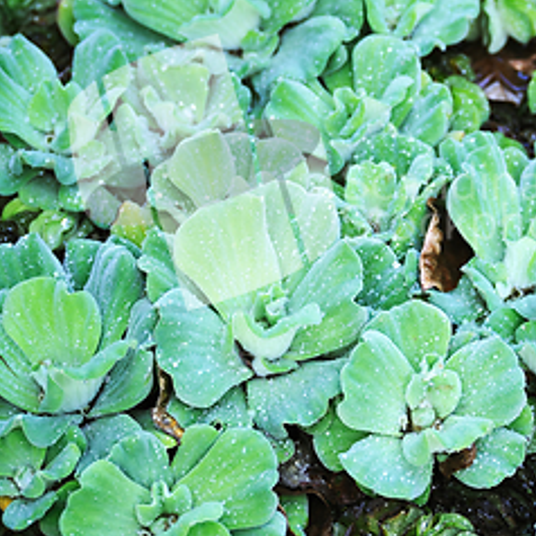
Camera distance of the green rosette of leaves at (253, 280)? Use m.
0.683
